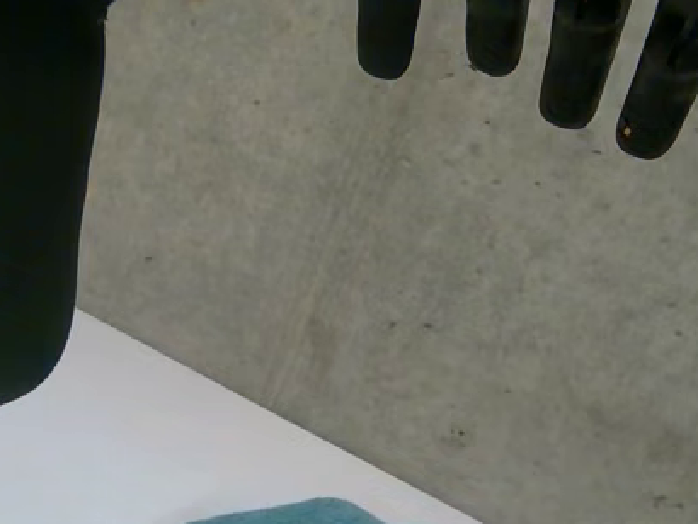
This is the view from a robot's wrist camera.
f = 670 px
Question: Estimate the real-world distance between the spot at pixel [133, 404] and the spot at pixel [559, 317].
(A) 204 millimeters
(B) 432 millimeters
Answer: B

Question: So how far away from us is the spot at pixel [577, 186] in this picture?
(A) 179 millimeters
(B) 341 millimeters
(C) 648 millimeters
Answer: C

Question: Is the spot at pixel [317, 381] less than 300 millimeters out from the lens?
(A) No
(B) Yes
Answer: A

Question: Which one is more in the foreground, the spot at pixel [68, 489] or the spot at pixel [133, 404]?
(A) the spot at pixel [68, 489]
(B) the spot at pixel [133, 404]
Answer: A

